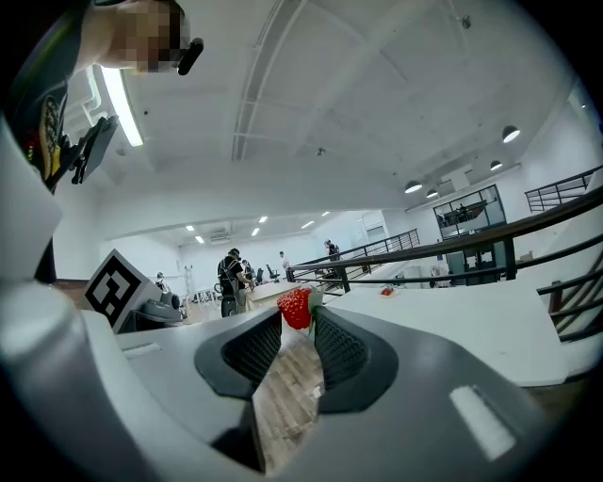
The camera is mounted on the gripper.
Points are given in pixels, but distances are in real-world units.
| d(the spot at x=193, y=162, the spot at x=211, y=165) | 0.39 metres |
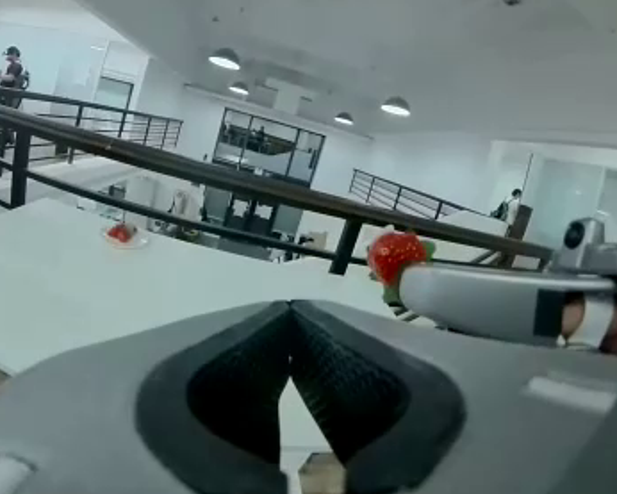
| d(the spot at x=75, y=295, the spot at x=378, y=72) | 6.05 metres |
